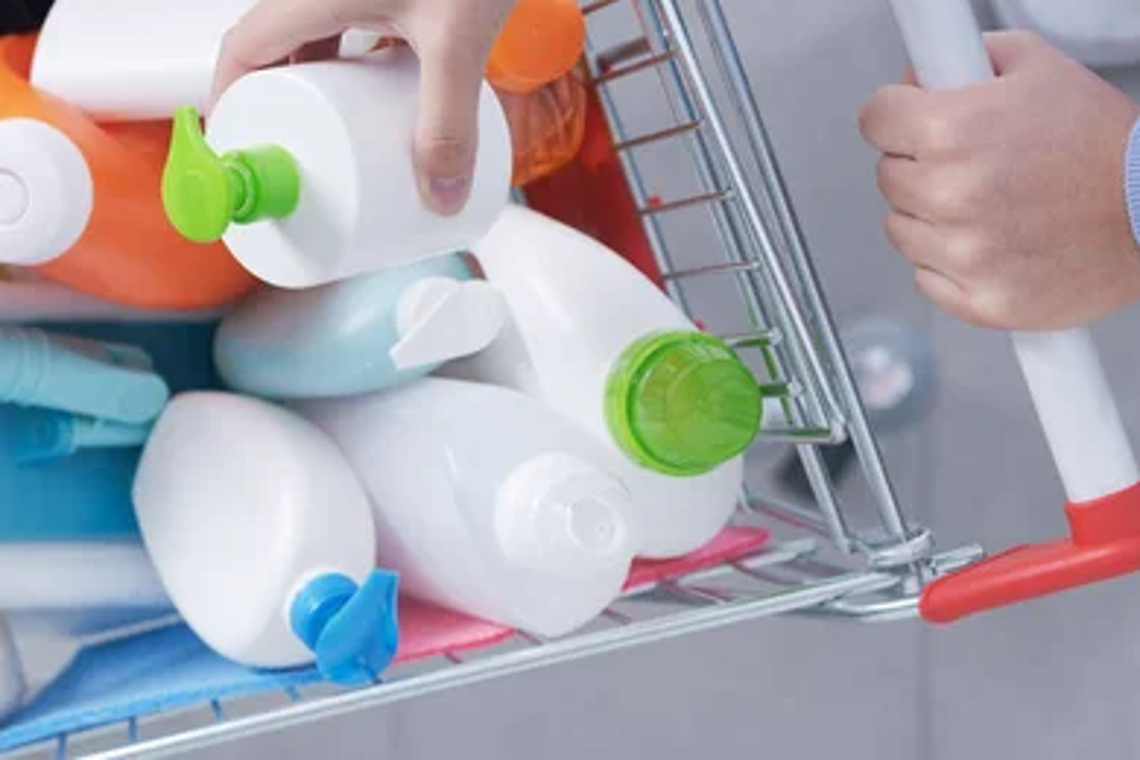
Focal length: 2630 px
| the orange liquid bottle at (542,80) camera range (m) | 1.218 |
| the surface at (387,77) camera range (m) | 1.111 |
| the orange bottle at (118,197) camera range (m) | 1.224 |
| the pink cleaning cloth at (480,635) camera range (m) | 1.216 |
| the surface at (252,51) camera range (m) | 1.123 |
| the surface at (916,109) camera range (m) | 1.236 |
